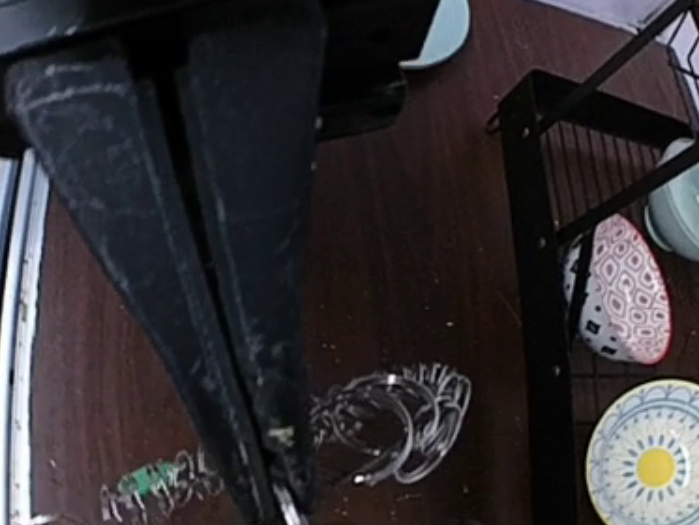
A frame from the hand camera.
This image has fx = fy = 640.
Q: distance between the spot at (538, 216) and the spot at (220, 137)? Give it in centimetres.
~40.4 centimeters
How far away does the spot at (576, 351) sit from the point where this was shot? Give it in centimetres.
~47.1 centimeters
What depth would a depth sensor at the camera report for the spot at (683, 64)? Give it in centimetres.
~72.0 centimeters
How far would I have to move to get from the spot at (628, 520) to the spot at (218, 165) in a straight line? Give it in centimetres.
~44.3 centimeters
